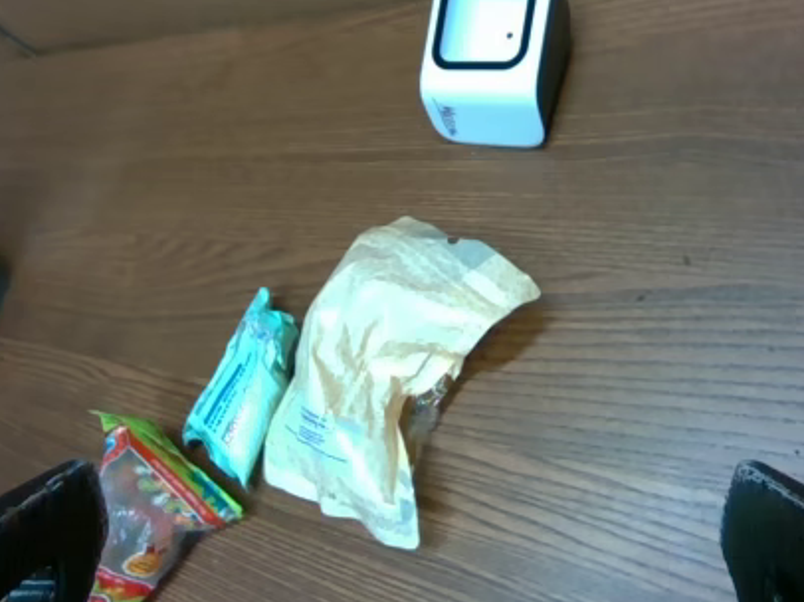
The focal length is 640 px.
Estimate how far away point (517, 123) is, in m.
0.455
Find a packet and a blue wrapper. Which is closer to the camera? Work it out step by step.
Packet: pixel (422, 290), depth ≈ 39.7 cm
Blue wrapper: pixel (228, 420), depth ≈ 44.9 cm
Comparison: 39.7 < 44.9
Closer: packet
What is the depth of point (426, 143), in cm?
51.9
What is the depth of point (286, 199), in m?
0.560
